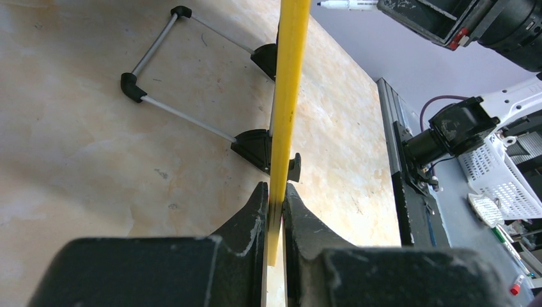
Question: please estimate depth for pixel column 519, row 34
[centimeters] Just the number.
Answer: 27.9

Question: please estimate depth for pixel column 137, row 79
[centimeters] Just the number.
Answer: 22.3

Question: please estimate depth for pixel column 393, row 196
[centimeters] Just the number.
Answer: 44.1

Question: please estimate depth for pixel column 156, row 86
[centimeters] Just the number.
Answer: 23.4

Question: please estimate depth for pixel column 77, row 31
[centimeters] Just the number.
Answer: 20.9

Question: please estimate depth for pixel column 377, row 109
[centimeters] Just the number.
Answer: 62.6

